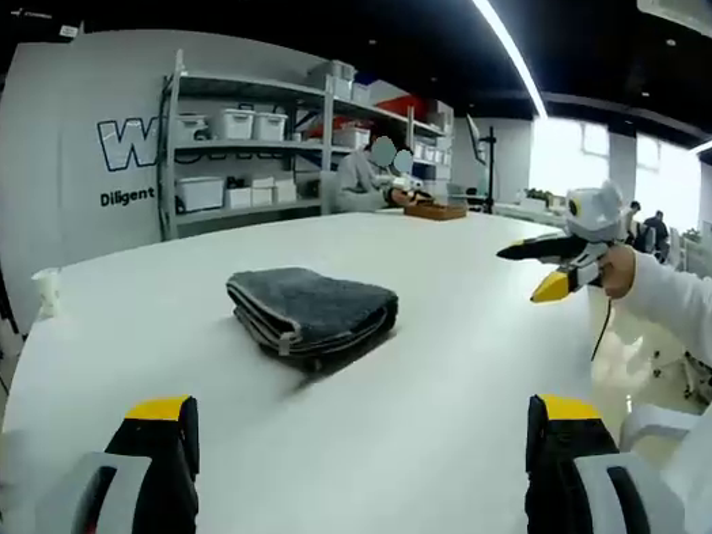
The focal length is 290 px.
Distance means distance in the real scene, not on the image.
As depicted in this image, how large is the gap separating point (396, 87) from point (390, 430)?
5352mm

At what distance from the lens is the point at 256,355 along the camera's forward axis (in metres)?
0.320

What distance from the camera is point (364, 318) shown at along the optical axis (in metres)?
0.336

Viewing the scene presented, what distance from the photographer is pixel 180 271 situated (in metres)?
0.600

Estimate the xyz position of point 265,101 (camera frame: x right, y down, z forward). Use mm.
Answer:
(-991, -1821, 2662)

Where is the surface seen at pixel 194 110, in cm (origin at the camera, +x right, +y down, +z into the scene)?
(-153.2, -149.6, 212.3)

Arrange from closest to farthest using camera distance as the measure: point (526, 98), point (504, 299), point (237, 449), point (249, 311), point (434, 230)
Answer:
point (237, 449) → point (249, 311) → point (504, 299) → point (434, 230) → point (526, 98)

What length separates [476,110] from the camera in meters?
5.349

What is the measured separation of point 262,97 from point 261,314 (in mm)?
3006

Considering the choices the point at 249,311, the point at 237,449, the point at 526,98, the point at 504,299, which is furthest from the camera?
the point at 526,98

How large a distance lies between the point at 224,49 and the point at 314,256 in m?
2.949

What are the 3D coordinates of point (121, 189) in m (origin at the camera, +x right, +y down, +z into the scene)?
(-2.063, -0.696, 1.831)

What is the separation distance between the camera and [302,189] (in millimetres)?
3286

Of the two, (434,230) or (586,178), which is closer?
(434,230)

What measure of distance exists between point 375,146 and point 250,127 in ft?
3.601

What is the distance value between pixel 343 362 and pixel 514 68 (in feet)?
15.692

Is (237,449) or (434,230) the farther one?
(434,230)

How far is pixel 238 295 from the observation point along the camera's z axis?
13.96 inches

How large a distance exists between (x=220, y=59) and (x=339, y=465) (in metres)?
3.340

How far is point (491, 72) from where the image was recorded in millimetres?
3373

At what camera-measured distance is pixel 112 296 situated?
435 millimetres

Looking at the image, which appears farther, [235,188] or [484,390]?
[235,188]

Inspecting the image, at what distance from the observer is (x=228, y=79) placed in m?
1.797
